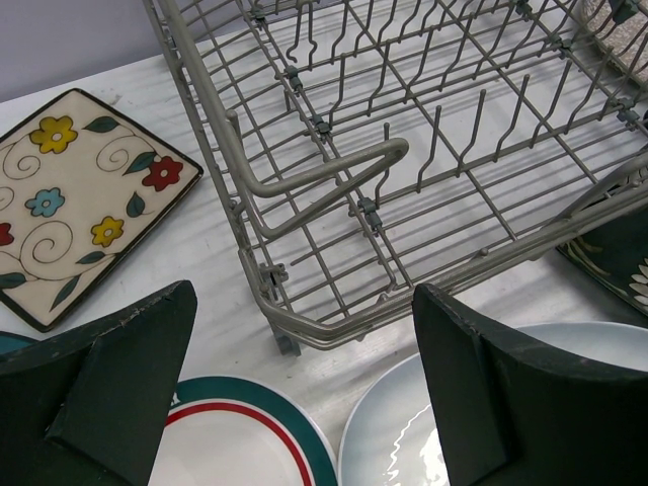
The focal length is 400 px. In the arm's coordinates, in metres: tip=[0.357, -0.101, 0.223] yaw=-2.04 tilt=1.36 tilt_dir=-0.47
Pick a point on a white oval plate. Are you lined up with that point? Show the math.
White oval plate: at (390, 448)
Going straight down, the gripper lands at: (309, 380)
Error right in the image ≈ 0.063 m
Error up in the image ≈ -0.051 m
Image right, in the arm's axes = (cos(yaw), sin(yaw)) = (cos(-2.04), sin(-2.04)) = (-0.452, -0.892)
Image up, in the arm's axes = (-sin(yaw), cos(yaw)) = (0.892, -0.452)
Move = error right * image right + error up * image up = 0.063 * (-0.452, -0.892) + (-0.051) * (0.892, -0.452) = (-0.074, -0.033) m
Target = tip + move = (0.357, -0.101) + (-0.074, -0.033) = (0.283, -0.134) m
Distance to move = sqrt((-0.074)^2 + (-0.033)^2) = 0.081 m
Lined up (within 0.02 m)? 0.081 >= 0.02, so no
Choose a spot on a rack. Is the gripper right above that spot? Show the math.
Rack: at (395, 146)
Going straight down, the gripper lands at: (309, 380)
Error right in the image ≈ 0.035 m
Error up in the image ≈ 0.053 m
Image right, in the arm's axes = (cos(yaw), sin(yaw)) = (cos(-2.04), sin(-2.04)) = (-0.452, -0.892)
Image up, in the arm's axes = (-sin(yaw), cos(yaw)) = (0.892, -0.452)
Move = error right * image right + error up * image up = 0.035 * (-0.452, -0.892) + 0.053 * (0.892, -0.452) = (0.031, -0.055) m
Target = tip + move = (0.357, -0.101) + (0.031, -0.055) = (0.388, -0.156) m
Distance to move = sqrt(0.031^2 + (-0.055)^2) = 0.063 m
Lined up (within 0.02 m)? 0.063 >= 0.02, so no
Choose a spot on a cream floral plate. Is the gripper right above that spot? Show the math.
Cream floral plate: at (88, 179)
Going straight down, the gripper lands at: (309, 380)
Error right in the image ≈ -0.234 m
Error up in the image ≈ 0.194 m
Image right, in the arm's axes = (cos(yaw), sin(yaw)) = (cos(-2.04), sin(-2.04)) = (-0.452, -0.892)
Image up, in the arm's axes = (-sin(yaw), cos(yaw)) = (0.892, -0.452)
Move = error right * image right + error up * image up = -0.234 * (-0.452, -0.892) + 0.194 * (0.892, -0.452) = (0.279, 0.121) m
Target = tip + move = (0.357, -0.101) + (0.279, 0.121) = (0.636, 0.020) m
Distance to move = sqrt(0.279^2 + 0.121^2) = 0.304 m
Lined up (within 0.02 m)? 0.304 >= 0.02, so no
